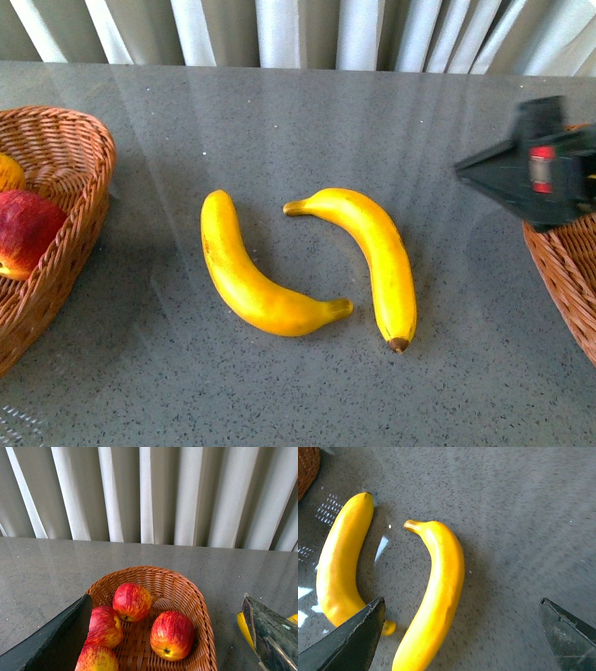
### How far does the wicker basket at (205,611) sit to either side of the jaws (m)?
For the wicker basket at (205,611): 0.088 metres to the right.

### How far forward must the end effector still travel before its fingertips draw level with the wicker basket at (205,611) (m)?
The wicker basket at (205,611) is 0.153 metres ahead.

